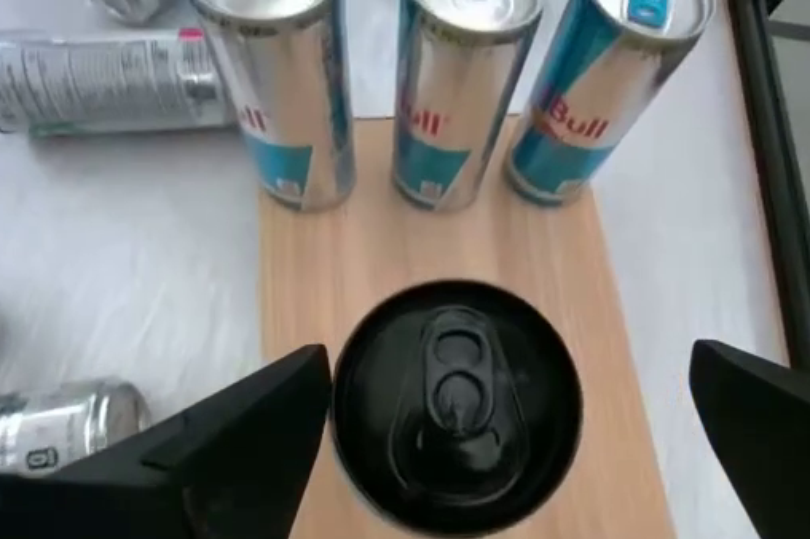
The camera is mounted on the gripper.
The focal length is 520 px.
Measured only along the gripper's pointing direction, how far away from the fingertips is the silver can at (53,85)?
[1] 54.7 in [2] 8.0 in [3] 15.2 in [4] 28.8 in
[2] 8.0 in

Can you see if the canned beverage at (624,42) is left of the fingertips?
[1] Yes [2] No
[2] No

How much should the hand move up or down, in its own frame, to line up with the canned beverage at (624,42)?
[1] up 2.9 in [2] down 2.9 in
[1] up 2.9 in

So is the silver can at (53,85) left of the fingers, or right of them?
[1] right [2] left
[2] left

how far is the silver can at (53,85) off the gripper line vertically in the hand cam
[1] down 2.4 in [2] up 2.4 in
[2] up 2.4 in

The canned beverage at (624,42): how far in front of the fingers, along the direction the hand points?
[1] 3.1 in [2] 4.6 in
[2] 4.6 in

